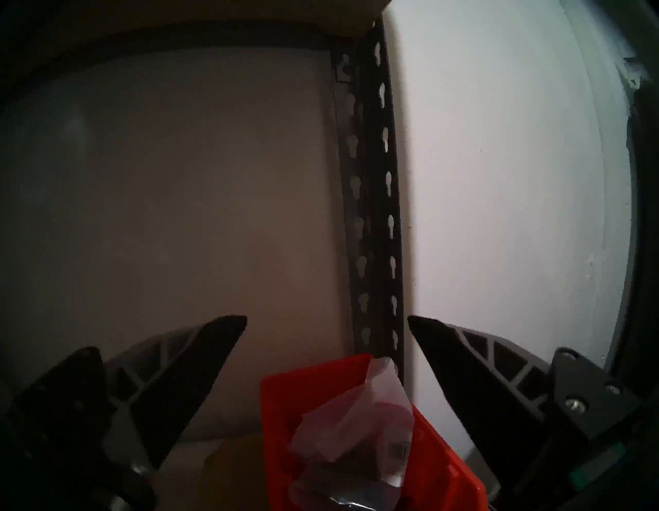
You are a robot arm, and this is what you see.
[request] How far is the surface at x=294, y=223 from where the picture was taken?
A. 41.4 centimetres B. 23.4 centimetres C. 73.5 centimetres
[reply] B.
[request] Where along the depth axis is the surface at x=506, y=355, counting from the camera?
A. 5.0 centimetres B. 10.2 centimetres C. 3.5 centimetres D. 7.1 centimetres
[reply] D.
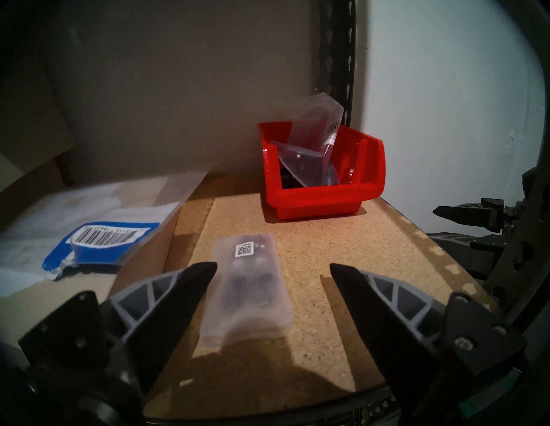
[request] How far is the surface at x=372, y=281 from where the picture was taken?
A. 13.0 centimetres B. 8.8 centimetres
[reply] B.
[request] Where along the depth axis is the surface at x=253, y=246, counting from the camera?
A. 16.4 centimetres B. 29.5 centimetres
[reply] A.
